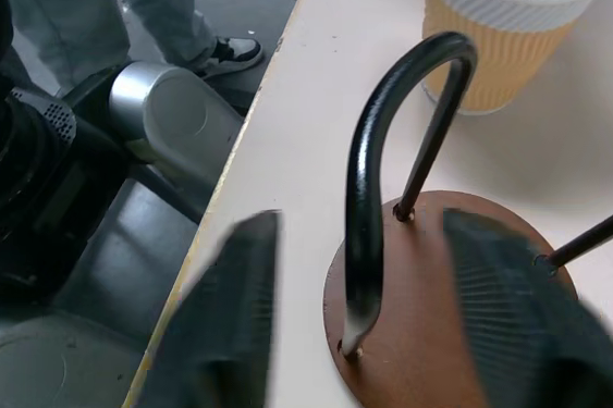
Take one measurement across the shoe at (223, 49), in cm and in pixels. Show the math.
Actual size ~ 9.4 cm
Edge pixels: (221, 37), (229, 71)
Size in the image = sqrt((229 - 221)**2 + (71 - 37)**2) = 35 px
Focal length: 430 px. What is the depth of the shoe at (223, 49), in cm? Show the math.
Depth = focal length * actual size / size in the image = 430 * 9.4 / 35 = 115.5 cm
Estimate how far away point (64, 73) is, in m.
0.793
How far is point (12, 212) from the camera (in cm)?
28.4
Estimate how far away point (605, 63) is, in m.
0.234
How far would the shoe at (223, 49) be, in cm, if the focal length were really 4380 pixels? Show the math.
Depth = focal length * actual size / size in the image = 4380 * 9.4 / 35 = 1176.3 cm
